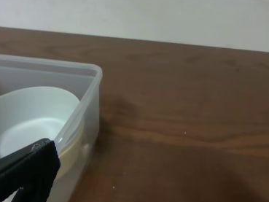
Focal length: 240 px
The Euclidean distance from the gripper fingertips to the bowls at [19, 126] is 0.274 metres.
